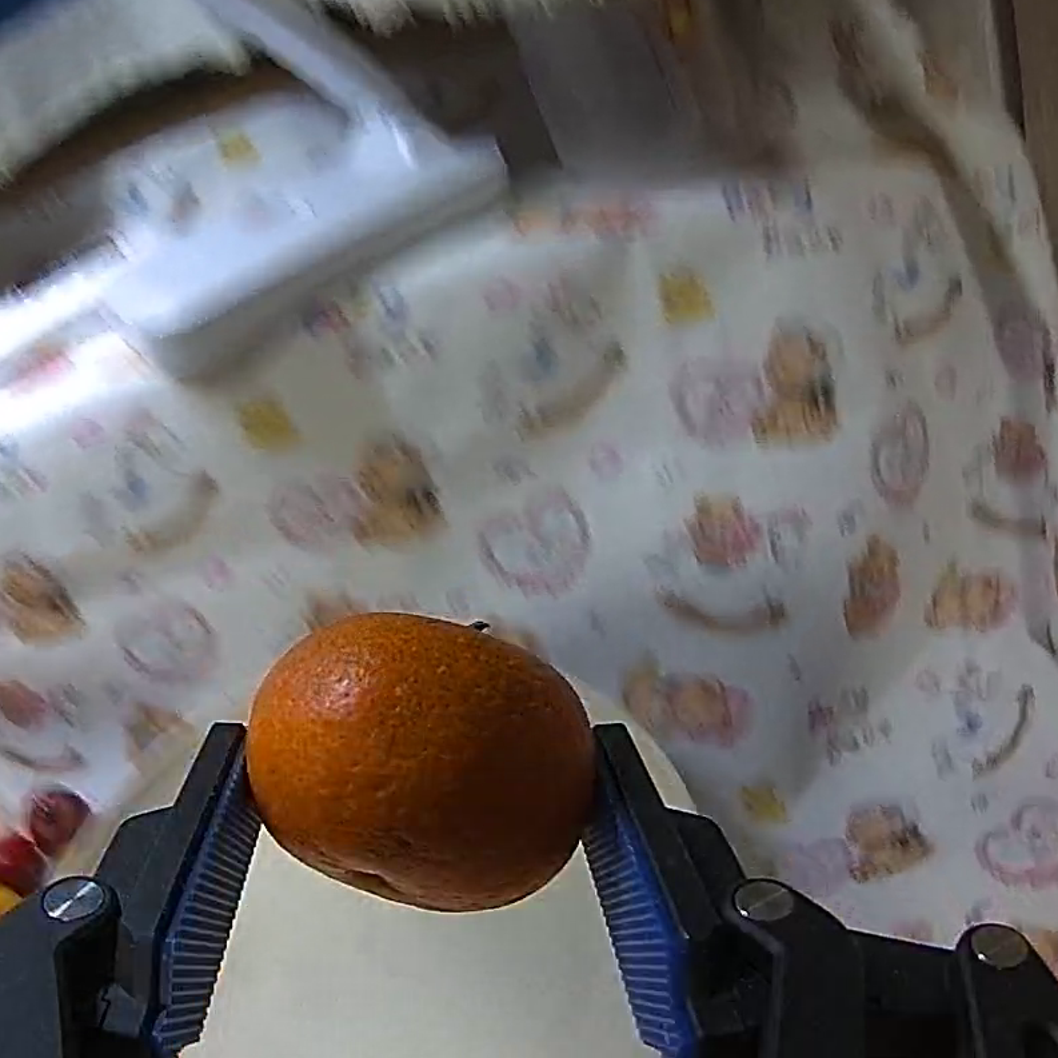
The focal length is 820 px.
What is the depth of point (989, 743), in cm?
22.5
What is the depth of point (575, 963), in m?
0.193
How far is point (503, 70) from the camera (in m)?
0.294
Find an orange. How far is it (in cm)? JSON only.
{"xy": [422, 759], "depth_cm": 9.3}
